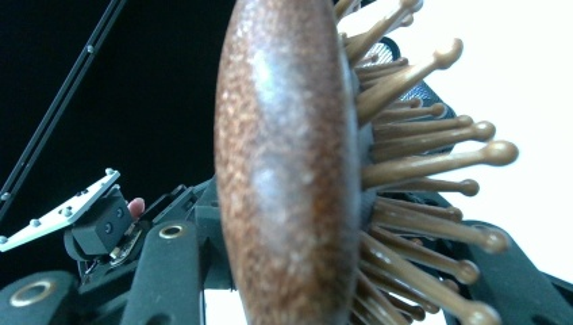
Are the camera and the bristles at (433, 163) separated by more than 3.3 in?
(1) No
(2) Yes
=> (1) No
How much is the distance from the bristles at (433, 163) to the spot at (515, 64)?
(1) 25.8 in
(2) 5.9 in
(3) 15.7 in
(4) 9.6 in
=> (4) 9.6 in
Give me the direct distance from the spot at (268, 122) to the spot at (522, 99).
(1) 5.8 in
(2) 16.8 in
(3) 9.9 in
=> (3) 9.9 in
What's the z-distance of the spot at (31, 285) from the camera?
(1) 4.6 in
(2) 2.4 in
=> (2) 2.4 in
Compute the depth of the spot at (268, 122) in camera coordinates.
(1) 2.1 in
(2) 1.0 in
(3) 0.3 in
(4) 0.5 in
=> (1) 2.1 in
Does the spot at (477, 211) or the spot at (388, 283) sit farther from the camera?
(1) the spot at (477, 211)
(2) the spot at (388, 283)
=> (1) the spot at (477, 211)
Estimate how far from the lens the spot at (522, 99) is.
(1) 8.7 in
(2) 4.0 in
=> (1) 8.7 in
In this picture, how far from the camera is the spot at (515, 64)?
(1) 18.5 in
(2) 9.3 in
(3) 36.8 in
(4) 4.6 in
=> (2) 9.3 in
